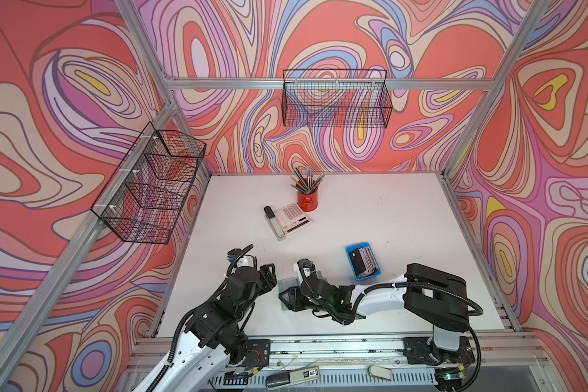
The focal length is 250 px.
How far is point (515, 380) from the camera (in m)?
0.715
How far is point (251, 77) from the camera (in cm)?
92.8
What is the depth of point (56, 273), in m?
0.523
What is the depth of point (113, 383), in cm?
67.2
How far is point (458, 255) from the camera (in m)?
0.965
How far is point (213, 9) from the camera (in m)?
0.776
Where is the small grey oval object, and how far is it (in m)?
(375, 371), 0.691 m
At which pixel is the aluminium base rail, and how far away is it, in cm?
(274, 351), 75.8 cm
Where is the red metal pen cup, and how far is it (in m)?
(309, 203), 1.046 m
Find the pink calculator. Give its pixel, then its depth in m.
(291, 218), 1.037 m
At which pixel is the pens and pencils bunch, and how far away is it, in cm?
(308, 187), 106.3 cm
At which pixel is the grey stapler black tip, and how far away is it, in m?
(269, 214), 1.021 m
